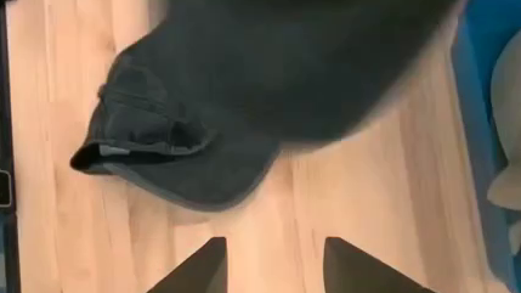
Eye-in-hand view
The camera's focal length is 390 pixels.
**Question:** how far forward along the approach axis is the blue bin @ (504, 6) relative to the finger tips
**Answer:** Around 27.1 centimetres to go.

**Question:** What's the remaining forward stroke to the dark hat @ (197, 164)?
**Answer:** About 29.4 centimetres, forward only.

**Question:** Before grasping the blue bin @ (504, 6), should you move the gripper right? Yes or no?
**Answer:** Yes

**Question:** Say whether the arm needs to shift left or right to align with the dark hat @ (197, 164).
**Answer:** The dark hat @ (197, 164)? left.

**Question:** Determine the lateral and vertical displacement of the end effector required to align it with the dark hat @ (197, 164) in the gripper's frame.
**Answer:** Go 5.7 centimetres left and 6.5 centimetres down.

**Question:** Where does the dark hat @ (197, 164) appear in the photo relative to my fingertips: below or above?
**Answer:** In the photo, the dark hat @ (197, 164) is above the fingertips.

